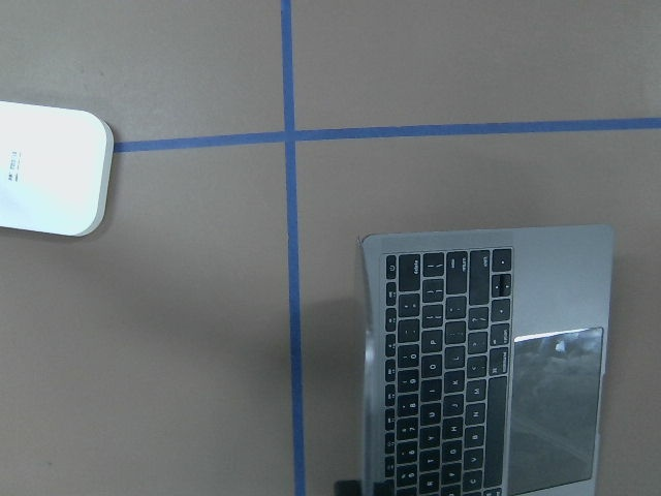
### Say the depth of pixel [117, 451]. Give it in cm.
46.6 centimeters

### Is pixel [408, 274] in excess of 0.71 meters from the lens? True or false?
false

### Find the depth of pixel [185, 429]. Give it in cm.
46.1 centimeters

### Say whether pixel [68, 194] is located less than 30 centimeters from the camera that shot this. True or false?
false

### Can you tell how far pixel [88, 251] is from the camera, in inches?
18.6 inches

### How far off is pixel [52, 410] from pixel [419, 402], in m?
0.370 meters

